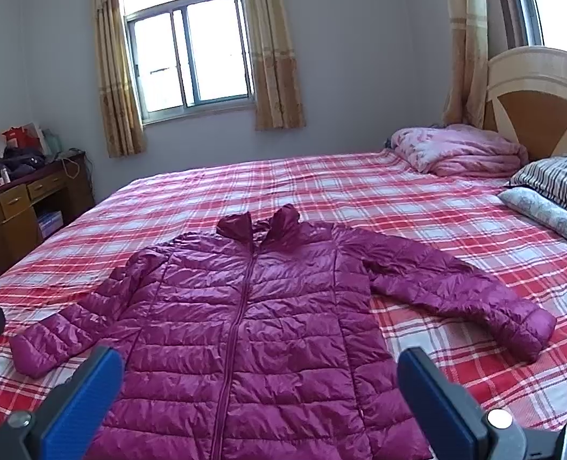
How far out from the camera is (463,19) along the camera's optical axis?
3.912 feet

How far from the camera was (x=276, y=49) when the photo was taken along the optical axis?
215.6 centimetres

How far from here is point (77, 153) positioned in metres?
2.366

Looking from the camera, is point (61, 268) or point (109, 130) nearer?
point (61, 268)

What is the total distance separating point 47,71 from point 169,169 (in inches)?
62.72

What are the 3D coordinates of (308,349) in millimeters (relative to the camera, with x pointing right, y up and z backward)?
(33, -147, -390)

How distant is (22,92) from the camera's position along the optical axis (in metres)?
2.136

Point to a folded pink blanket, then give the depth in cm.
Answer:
(461,151), 114.0 cm

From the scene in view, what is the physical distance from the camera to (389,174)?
4.000 ft

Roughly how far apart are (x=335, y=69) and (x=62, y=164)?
2265 millimetres

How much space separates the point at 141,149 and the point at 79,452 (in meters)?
2.713

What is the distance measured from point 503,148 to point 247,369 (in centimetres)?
132.2

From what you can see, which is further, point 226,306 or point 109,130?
point 109,130

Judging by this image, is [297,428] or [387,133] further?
[387,133]

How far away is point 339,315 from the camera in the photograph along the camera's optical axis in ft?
1.456

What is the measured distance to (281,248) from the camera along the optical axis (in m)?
0.670

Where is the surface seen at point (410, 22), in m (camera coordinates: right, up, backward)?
(1.020, 1.638, -2.075)

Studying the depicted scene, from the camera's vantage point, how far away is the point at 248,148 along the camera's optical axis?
99.47 inches
